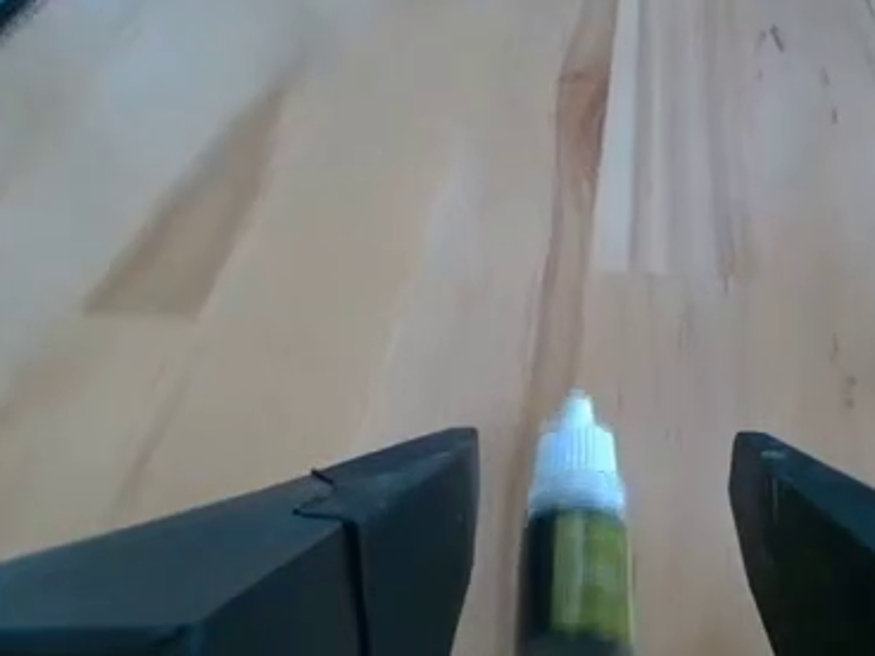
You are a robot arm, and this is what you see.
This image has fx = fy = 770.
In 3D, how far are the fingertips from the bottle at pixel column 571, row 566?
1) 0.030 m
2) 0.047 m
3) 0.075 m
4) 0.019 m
1

